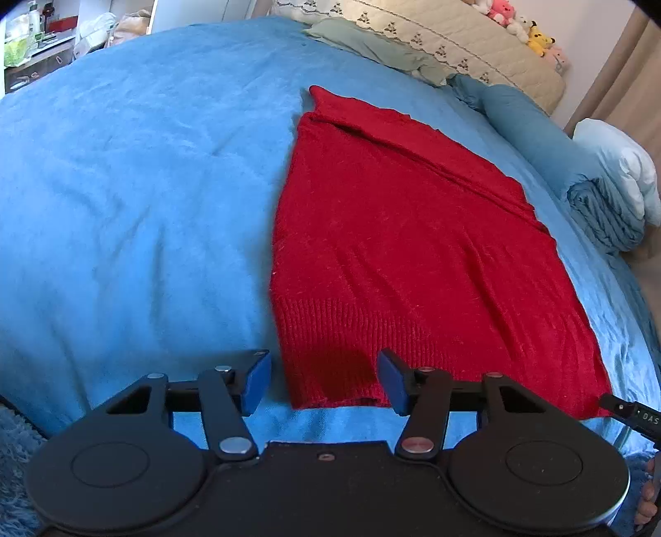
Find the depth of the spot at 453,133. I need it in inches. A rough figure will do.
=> 26 in.
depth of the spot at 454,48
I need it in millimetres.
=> 1306 mm.
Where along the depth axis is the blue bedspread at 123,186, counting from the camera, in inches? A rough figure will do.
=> 7 in.
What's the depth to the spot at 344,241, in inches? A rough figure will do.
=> 9 in.
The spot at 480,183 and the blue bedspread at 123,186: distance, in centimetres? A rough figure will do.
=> 49 cm.
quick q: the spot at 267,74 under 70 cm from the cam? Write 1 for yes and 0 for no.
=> 1
